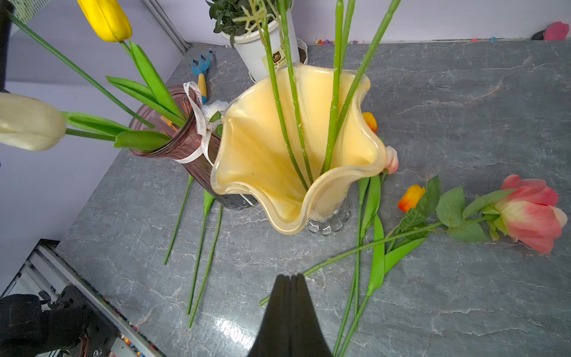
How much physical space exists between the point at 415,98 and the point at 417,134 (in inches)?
3.09

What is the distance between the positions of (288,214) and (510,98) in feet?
1.50

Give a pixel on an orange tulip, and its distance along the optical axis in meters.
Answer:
[411,197], 0.295 meters

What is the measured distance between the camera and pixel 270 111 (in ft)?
0.67

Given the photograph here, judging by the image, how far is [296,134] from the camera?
9.29 inches

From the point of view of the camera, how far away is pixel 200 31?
0.68 m

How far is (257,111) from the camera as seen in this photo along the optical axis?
7.95 inches

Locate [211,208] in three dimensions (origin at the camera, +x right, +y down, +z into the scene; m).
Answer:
(-0.163, 0.070, 0.429)

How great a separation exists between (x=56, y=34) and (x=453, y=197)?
0.90m

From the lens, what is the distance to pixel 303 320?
66 mm

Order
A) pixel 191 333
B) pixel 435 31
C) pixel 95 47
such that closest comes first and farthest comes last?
pixel 191 333 → pixel 435 31 → pixel 95 47

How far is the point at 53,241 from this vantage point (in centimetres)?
55.2

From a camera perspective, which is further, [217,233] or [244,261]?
[217,233]

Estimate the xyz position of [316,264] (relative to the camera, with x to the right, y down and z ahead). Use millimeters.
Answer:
(49, 138, 326)

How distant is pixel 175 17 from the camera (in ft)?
2.20

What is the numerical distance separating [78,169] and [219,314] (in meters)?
0.58

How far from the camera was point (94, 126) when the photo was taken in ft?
0.66
